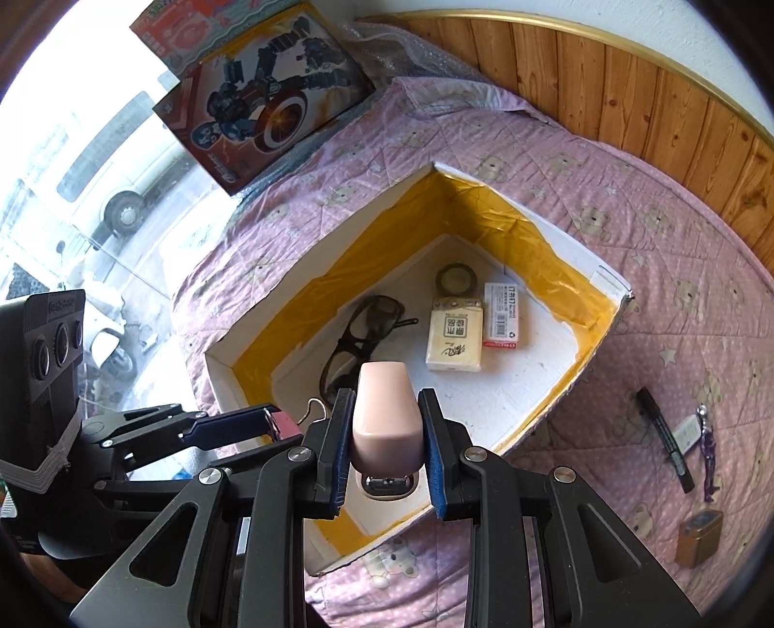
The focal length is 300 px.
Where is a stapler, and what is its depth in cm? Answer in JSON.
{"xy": [385, 416], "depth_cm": 10.2}
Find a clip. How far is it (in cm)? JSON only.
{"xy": [286, 426], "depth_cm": 15.1}
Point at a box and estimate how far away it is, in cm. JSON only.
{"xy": [339, 247], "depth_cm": 28.4}
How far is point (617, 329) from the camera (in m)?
0.260
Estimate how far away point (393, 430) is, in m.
0.094
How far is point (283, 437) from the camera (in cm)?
14.2
